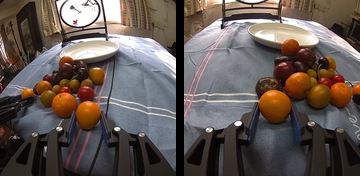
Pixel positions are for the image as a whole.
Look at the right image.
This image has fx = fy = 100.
the smooth round orange fruit @ (x=275, y=108) distance from lens: 10 centimeters
the smooth round orange fruit @ (x=275, y=108) - width: 4 centimeters
